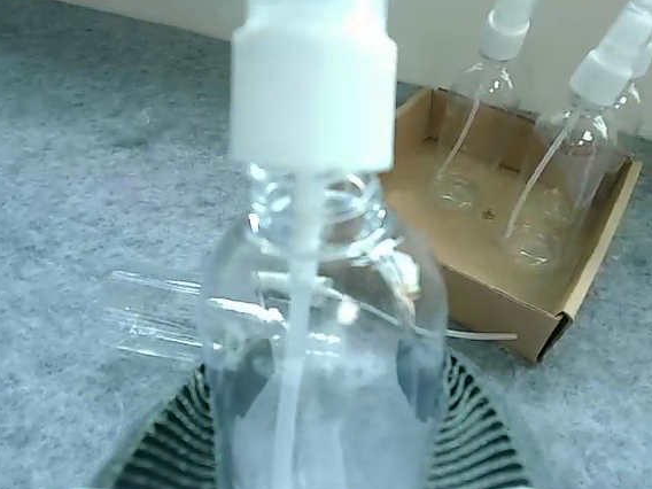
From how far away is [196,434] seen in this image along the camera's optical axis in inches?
3.63

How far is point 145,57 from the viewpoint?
0.485 m

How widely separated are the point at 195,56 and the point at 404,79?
7.67 inches

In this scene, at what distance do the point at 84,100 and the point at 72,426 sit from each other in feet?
0.948

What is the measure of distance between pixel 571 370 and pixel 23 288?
0.292 metres

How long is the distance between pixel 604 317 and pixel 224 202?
241 mm

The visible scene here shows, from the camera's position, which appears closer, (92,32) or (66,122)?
(66,122)

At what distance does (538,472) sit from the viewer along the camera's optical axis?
7.9 centimetres

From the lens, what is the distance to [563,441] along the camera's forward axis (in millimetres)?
230

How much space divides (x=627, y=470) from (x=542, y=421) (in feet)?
0.128

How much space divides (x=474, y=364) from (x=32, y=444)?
0.672 feet

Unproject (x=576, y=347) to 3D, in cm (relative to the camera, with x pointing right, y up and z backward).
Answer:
(13.2, -5.4, -26.6)

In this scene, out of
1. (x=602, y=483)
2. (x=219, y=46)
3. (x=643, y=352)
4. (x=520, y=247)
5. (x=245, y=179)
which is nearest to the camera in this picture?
(x=602, y=483)

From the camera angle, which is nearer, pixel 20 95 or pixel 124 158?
pixel 124 158

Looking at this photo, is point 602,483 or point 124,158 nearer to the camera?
point 602,483

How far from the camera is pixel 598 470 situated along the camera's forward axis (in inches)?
8.70

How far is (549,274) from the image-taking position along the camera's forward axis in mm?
300

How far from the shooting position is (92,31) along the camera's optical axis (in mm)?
520

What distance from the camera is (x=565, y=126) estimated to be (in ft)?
0.828

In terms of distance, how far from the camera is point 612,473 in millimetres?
220

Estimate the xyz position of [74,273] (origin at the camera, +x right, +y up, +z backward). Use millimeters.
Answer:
(-141, -16, -299)

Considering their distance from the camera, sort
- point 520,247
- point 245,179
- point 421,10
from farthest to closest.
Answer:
point 421,10 → point 245,179 → point 520,247

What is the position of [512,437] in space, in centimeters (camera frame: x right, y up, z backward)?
(3.1, -3.2, -8.4)
